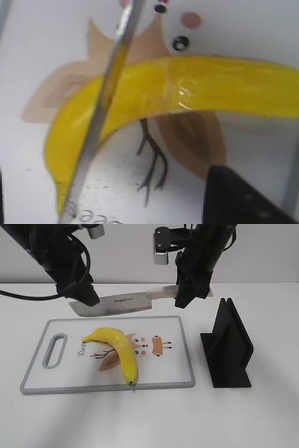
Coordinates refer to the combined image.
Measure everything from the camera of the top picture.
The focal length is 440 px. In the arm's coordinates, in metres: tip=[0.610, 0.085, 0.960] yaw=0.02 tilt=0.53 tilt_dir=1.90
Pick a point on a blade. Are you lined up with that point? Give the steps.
Blade: pixel (110, 79)
Spot straight below the gripper: (144, 170)
Gap right in the picture ≈ -0.018 m
Gap up in the picture ≈ 0.055 m
Picture right, in the arm's axes = (cos(yaw), sin(yaw)) = (cos(0.02), sin(0.02)) = (1.000, 0.020)
Picture up, in the arm's axes = (-sin(yaw), cos(yaw)) = (-0.020, 1.000)
Move = gap right × picture right + gap up × picture up = -0.018 × (1.000, 0.020) + 0.055 × (-0.020, 1.000) = (-0.019, 0.055) m
Target = tip + move = (0.610, 0.085) + (-0.019, 0.055) = (0.591, 0.140) m
Length of the move = √((-0.019)² + 0.055²) = 0.058 m
Lined up (within 0.02 m)? 0.058 ≥ 0.02, so no
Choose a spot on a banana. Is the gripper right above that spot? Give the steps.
Banana: pixel (209, 91)
Spot straight below the gripper: (144, 170)
Gap right in the picture ≈ 0.040 m
Gap up in the picture ≈ 0.047 m
Picture right, in the arm's axes = (cos(yaw), sin(yaw)) = (cos(0.02), sin(0.02)) = (1.000, 0.020)
Picture up, in the arm's axes = (-sin(yaw), cos(yaw)) = (-0.020, 1.000)
Move = gap right × picture right + gap up × picture up = 0.040 × (1.000, 0.020) + 0.047 × (-0.020, 1.000) = (0.039, 0.048) m
Target = tip + move = (0.610, 0.085) + (0.039, 0.048) = (0.649, 0.133) m
Length of the move = √(0.039² + 0.048²) = 0.062 m
Lined up (within 0.02 m)? 0.062 ≥ 0.02, so no
